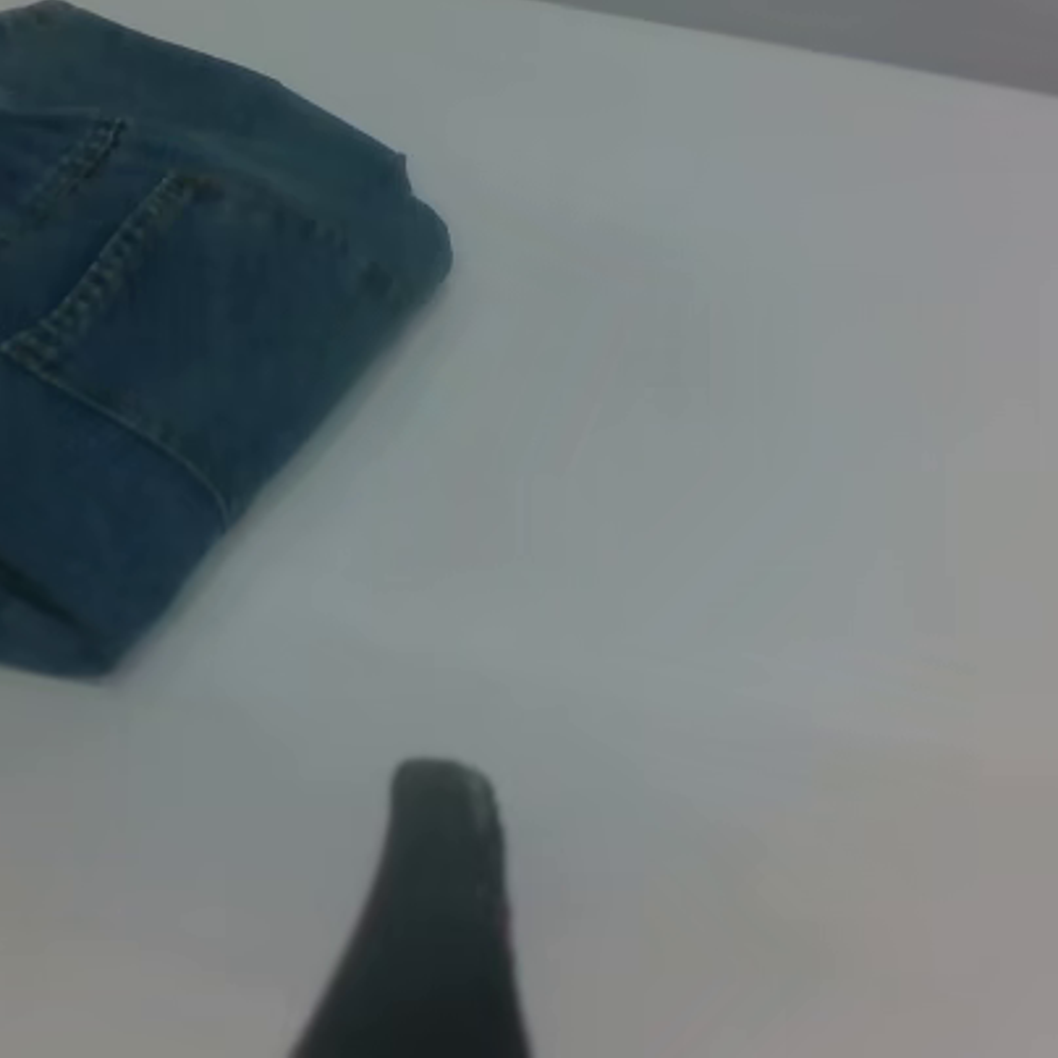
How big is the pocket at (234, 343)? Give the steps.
Actual span ~ 10.2 cm
Edge pixels: (108, 242), (323, 414)
Apparent span = sqrt((323 - 108)**2 + (414 - 242)**2) = 275 px
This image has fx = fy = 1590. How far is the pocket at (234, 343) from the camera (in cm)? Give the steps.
Distance = focal length * actual span / apparent span = 1590 * 10.2 / 275 = 59.0 cm
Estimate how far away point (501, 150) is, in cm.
68.1
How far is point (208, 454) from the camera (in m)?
0.521
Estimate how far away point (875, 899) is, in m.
0.466
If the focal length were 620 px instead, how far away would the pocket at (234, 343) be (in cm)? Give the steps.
Distance = focal length * actual span / apparent span = 620 * 10.2 / 275 = 23.0 cm
